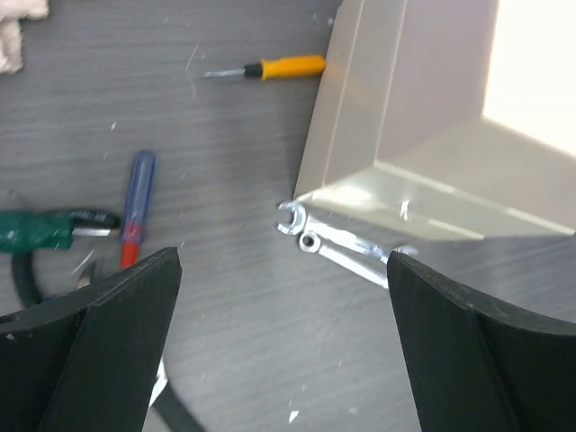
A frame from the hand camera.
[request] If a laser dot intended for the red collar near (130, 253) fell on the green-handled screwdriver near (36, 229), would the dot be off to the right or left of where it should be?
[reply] Left
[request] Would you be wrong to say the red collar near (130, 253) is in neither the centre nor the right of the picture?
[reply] No
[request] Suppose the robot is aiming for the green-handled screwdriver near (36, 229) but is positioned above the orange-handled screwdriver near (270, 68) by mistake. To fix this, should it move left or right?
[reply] Left
